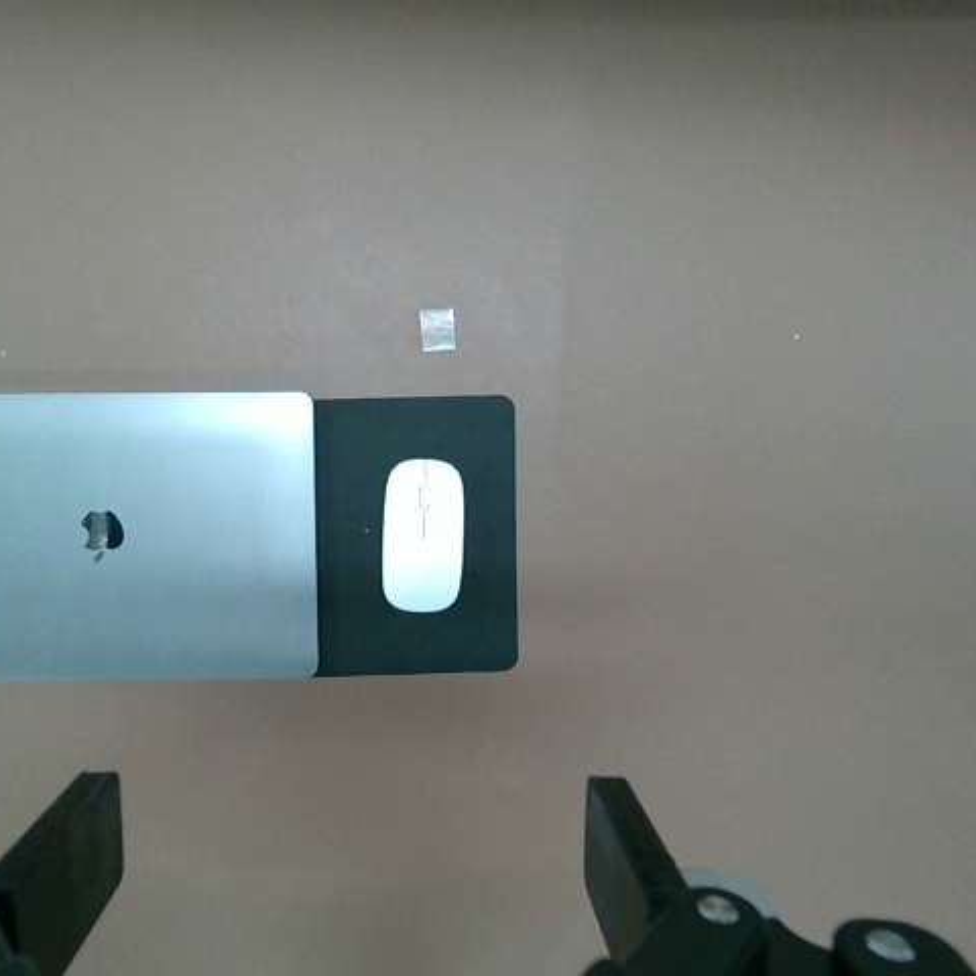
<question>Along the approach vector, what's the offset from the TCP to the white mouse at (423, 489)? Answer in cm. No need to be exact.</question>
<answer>42 centimeters</answer>
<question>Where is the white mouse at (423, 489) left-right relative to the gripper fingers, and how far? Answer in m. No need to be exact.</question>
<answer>right by 0.02 meters</answer>
